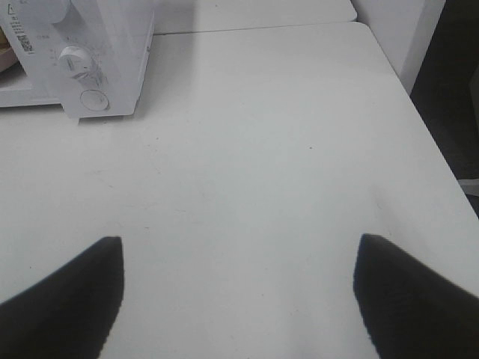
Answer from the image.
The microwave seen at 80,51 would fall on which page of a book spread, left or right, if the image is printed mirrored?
right
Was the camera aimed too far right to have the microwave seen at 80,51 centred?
yes
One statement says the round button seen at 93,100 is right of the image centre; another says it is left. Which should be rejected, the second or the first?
the first
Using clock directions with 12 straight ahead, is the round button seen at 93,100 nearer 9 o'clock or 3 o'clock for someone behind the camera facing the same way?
9 o'clock
